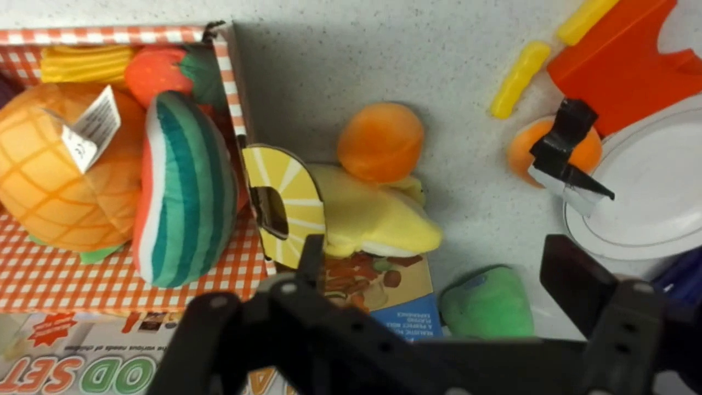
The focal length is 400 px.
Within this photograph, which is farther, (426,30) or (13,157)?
(426,30)

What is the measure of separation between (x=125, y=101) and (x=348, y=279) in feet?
0.606

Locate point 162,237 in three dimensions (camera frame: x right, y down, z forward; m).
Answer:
(-0.099, 0.021, 0.209)

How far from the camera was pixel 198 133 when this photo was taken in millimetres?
200

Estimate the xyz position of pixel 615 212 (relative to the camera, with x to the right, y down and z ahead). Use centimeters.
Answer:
(21.3, 1.1, 32.6)

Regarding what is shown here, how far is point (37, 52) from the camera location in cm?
26.0

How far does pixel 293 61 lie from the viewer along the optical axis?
26.4 cm

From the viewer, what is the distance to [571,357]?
9.0cm

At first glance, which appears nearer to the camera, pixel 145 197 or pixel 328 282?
pixel 145 197

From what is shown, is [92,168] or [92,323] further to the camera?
[92,323]

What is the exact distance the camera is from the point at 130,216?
0.743 ft

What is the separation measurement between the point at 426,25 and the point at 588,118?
0.375ft

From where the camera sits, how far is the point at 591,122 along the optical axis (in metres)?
0.246

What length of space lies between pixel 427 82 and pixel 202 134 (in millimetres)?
150

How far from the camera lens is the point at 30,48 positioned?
0.258m

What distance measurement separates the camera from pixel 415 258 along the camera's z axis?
31.9cm

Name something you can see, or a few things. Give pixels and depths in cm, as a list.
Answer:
- small red plush [156, 73]: 21.7 cm
- pineapple [60, 186]: 19.4 cm
- orange [380, 141]: 25.8 cm
- red container [620, 66]: 23.1 cm
- banana [361, 213]: 27.5 cm
- black strip [564, 127]: 24.6 cm

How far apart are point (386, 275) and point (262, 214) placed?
123 mm
